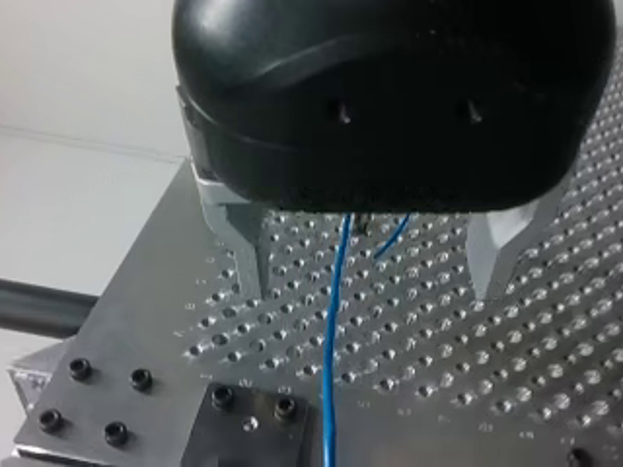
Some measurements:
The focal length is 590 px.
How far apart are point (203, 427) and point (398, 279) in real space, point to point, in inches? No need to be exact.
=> ~6 in
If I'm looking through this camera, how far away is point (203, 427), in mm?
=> ~270 mm
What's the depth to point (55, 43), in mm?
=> ~1485 mm
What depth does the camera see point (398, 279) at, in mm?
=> ~368 mm
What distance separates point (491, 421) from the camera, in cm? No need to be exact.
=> ~29 cm
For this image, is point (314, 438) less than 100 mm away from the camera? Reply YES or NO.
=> NO
